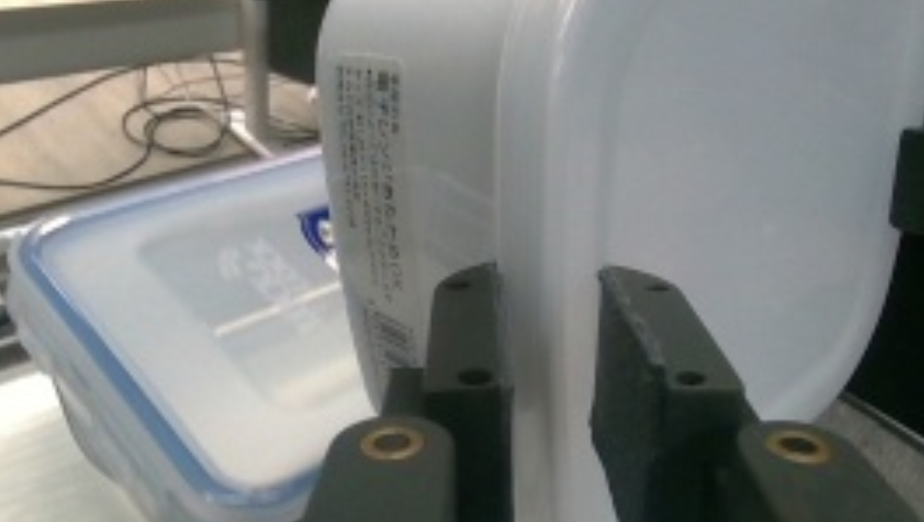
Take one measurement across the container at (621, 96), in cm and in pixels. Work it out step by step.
Physical span ~ 14.3 cm
Edges: (341, 252), (894, 252)
Apparent span = 894 - 341 = 553 px
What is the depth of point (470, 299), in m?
0.11
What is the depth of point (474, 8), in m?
0.12
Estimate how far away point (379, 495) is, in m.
0.07
